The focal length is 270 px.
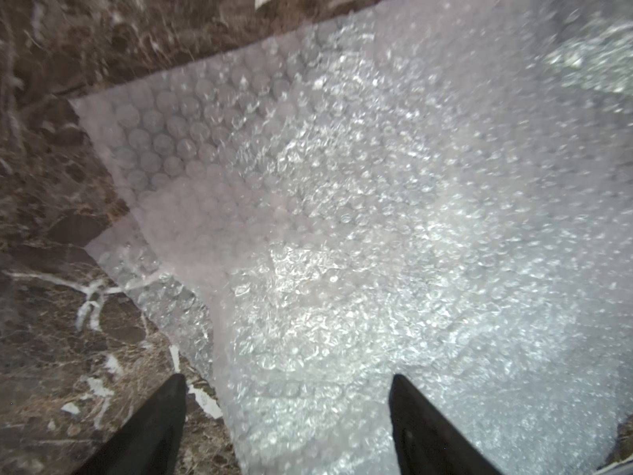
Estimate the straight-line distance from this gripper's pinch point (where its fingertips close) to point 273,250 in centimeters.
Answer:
8.4

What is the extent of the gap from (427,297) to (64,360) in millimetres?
242

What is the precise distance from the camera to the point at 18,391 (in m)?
0.144

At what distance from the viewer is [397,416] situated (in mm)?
95

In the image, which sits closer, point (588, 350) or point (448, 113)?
point (448, 113)

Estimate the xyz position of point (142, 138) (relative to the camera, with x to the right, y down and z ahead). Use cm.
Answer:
(-9.6, -5.1, 13.5)

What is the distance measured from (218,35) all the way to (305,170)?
0.266 ft

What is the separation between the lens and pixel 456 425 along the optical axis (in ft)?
0.764

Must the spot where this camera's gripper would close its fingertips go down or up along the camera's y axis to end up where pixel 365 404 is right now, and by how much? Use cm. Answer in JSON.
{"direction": "down", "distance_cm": 6.8}

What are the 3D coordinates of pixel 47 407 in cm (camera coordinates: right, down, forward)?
(-17.1, 10.1, 15.0)

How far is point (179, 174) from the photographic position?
0.473ft

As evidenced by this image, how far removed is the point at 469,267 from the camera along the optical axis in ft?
0.669

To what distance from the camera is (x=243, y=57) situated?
141 millimetres

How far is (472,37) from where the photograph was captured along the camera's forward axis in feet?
0.557

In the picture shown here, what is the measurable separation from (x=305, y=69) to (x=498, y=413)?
0.290m

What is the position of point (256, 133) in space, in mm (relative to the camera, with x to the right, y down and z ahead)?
(-35, -56, 150)

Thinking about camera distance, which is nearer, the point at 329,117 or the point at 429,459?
the point at 429,459

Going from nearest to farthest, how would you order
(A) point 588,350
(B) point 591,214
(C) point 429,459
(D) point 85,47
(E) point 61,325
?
(C) point 429,459 → (D) point 85,47 → (E) point 61,325 → (B) point 591,214 → (A) point 588,350

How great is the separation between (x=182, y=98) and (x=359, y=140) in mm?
104

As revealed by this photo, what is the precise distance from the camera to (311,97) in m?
0.153

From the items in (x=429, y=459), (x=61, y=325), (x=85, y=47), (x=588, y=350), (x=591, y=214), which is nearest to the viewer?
(x=429, y=459)

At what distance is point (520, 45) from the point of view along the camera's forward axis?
0.178m

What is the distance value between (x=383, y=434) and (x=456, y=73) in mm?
245

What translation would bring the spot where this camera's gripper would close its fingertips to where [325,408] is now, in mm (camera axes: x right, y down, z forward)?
(16, 68, 104)

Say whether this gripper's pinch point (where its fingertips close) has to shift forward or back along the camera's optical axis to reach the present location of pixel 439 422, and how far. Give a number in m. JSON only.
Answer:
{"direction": "back", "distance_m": 0.019}

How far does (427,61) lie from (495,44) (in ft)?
0.146

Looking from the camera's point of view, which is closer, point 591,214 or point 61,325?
point 61,325
